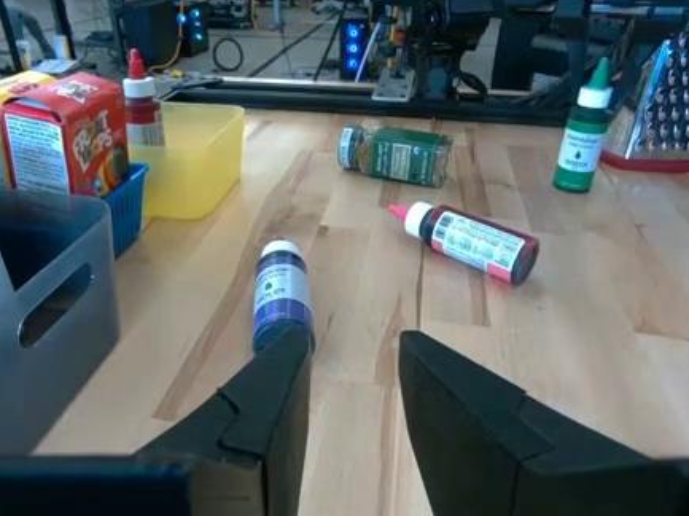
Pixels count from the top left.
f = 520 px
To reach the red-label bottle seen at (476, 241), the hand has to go right.
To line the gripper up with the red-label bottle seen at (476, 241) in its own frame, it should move 0.115 m to the right and 0.064 m down.
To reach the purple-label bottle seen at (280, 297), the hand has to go left.
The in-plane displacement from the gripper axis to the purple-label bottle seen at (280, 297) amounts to 0.027 m to the left and 0.067 m down.
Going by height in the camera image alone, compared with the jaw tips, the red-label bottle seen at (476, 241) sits higher.
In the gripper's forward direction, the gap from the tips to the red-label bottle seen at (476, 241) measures 0.273 m.
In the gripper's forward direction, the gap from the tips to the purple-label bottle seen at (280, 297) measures 0.177 m.
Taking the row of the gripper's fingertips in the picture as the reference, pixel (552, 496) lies below it.
